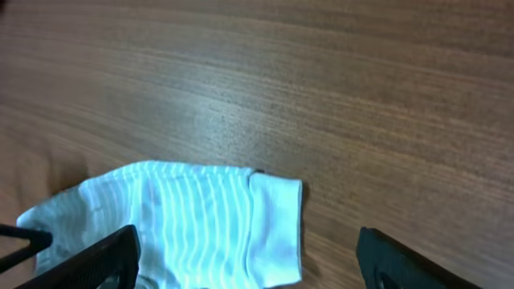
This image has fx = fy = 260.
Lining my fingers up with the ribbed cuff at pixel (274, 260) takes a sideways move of 13 millimeters right.
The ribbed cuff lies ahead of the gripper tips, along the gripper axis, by 52 millimeters.
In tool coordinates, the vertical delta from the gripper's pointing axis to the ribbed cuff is 71 millimeters down.
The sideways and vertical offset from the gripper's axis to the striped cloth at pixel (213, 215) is 32 millimeters left and 60 millimeters down.
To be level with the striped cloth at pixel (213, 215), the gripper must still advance 84 millimeters.
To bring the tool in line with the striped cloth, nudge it left.
